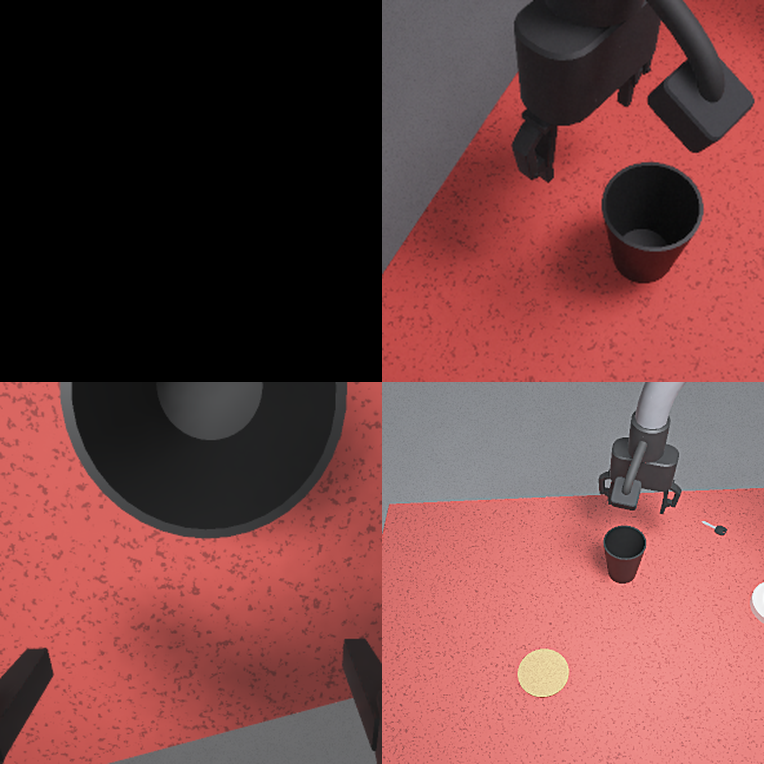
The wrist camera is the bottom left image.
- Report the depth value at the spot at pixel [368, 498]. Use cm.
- 22 cm
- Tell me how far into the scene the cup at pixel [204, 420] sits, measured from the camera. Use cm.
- 21 cm
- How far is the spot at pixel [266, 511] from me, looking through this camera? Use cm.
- 13 cm
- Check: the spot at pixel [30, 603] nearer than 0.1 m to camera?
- no
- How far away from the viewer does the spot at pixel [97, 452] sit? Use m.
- 0.13 m
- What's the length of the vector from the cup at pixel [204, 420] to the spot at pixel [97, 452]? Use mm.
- 89 mm
